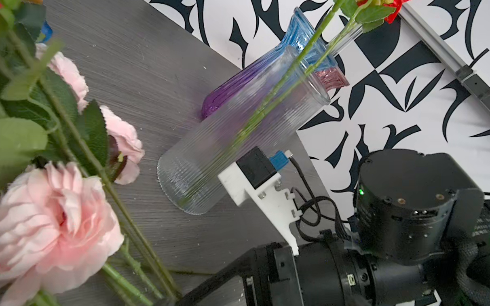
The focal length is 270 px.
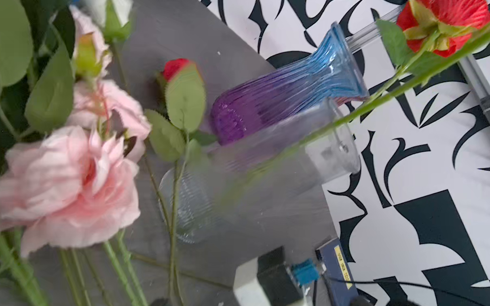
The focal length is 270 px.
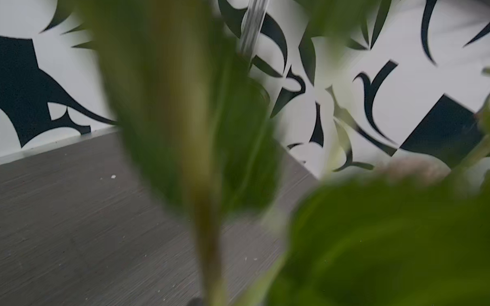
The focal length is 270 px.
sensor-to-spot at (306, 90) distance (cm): 70.5
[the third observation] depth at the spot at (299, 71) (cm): 70.4
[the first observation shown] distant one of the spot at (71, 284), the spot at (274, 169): spot at (274, 169)
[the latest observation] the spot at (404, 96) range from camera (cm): 55.3
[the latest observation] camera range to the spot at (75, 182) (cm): 49.0
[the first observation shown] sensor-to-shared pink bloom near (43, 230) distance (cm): 12.9
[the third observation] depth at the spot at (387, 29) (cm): 54.0
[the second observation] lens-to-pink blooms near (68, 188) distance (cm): 14.4
